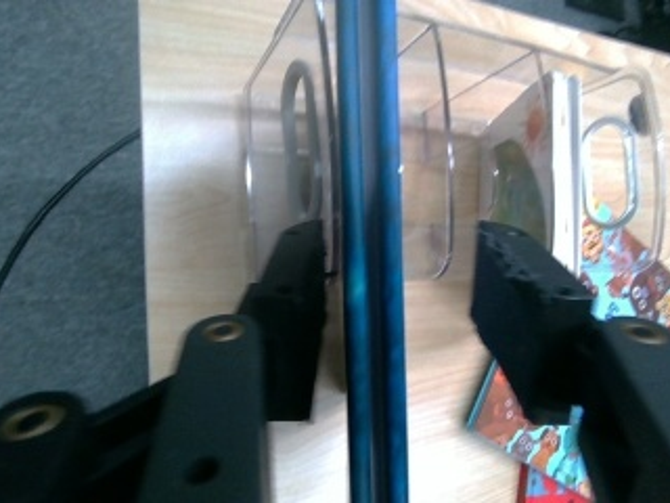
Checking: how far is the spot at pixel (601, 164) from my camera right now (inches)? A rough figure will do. 19 in
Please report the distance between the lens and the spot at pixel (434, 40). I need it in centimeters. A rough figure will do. 26 cm
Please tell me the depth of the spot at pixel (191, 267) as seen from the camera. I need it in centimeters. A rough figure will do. 31 cm
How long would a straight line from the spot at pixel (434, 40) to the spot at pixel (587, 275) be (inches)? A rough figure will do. 12 in
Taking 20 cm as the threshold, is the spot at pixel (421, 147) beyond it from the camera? yes
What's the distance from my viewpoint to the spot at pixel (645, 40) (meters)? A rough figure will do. 1.53 m
